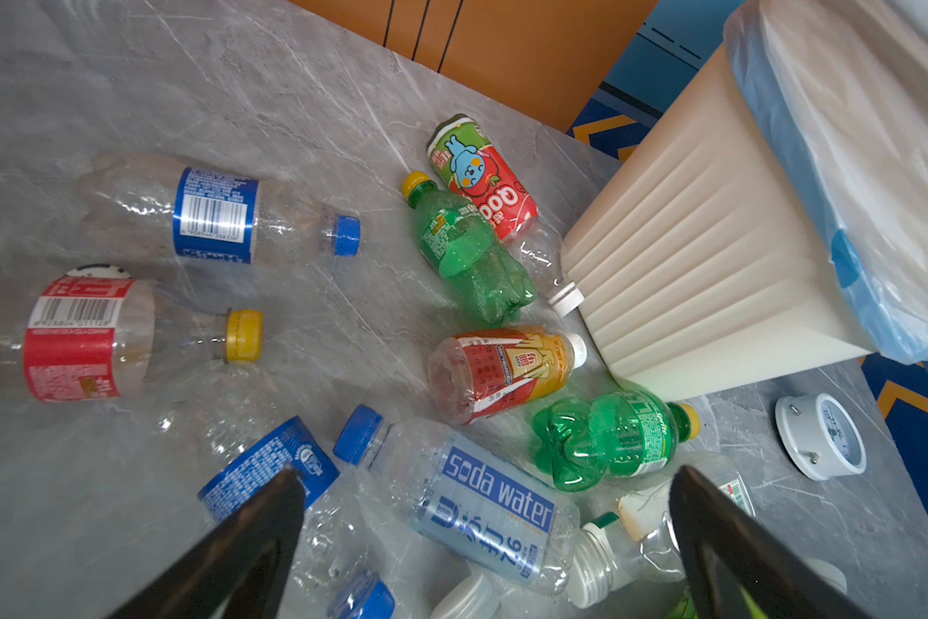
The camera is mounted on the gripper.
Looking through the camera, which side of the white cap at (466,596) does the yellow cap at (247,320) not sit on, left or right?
right
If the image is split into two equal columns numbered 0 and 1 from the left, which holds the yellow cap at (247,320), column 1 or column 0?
column 0
